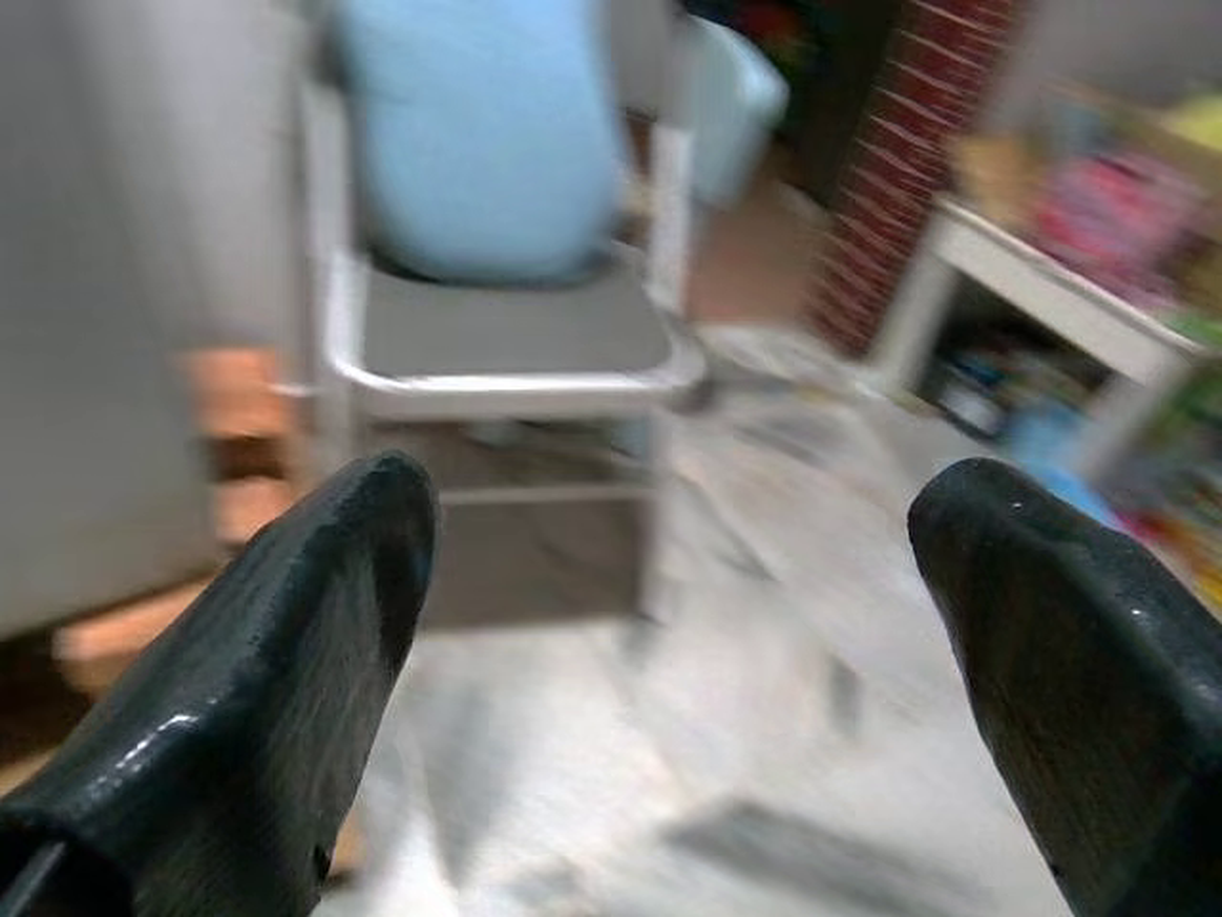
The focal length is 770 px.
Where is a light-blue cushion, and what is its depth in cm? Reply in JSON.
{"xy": [489, 132], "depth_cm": 85.7}
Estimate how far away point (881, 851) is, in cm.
88.6
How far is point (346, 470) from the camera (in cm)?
9.0
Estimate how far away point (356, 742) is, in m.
0.078
